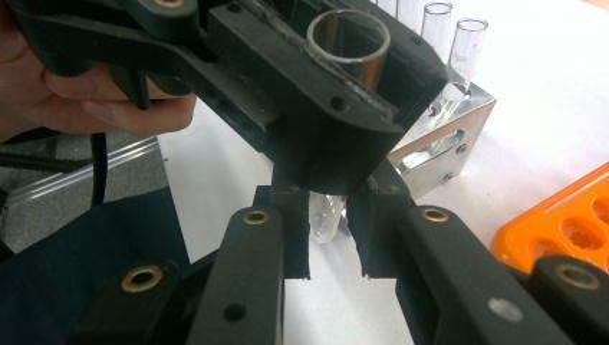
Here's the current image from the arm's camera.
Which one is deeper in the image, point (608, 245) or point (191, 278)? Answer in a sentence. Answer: That's point (608, 245).
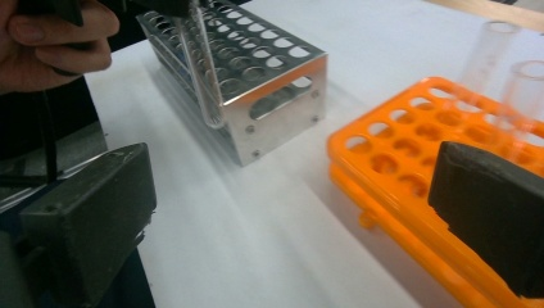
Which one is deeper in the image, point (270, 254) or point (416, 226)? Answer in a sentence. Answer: That's point (270, 254).
